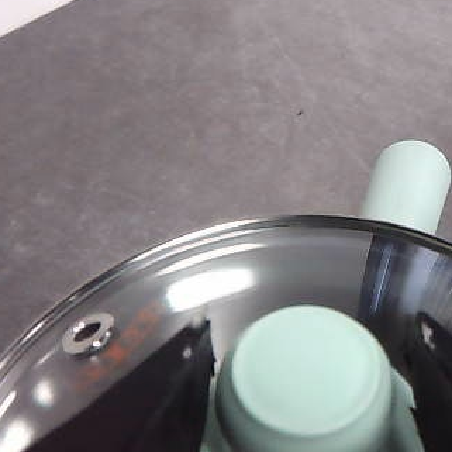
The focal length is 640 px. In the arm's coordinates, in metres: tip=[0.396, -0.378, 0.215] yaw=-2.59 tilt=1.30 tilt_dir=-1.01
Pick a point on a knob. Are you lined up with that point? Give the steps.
Knob: at (304, 386)
Going straight down, the gripper lands at: (317, 335)
Gap right in the picture ≈ -0.003 m
Gap up in the picture ≈ -0.016 m
Picture right, in the arm's axes = (cos(yaw), sin(yaw)) = (cos(-2.59), sin(-2.59)) = (-0.852, -0.524)
Picture up, in the arm's axes = (-sin(yaw), cos(yaw)) = (0.524, -0.852)
Move = gap right × picture right + gap up × picture up = -0.003 × (-0.852, -0.524) + (-0.016) × (0.524, -0.852) = (-0.006, 0.015) m
New position = tip + move = (0.396, -0.378) + (-0.006, 0.015) = (0.390, -0.363) m
Length of the move = √((-0.006)² + 0.015²) = 0.016 m
Lined up (within 0.02 m)? 0.016 < 0.02, so yes
